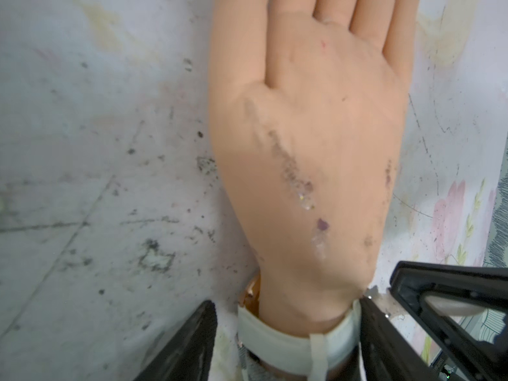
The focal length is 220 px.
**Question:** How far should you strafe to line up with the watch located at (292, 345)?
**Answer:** Something like 0.2 cm right.

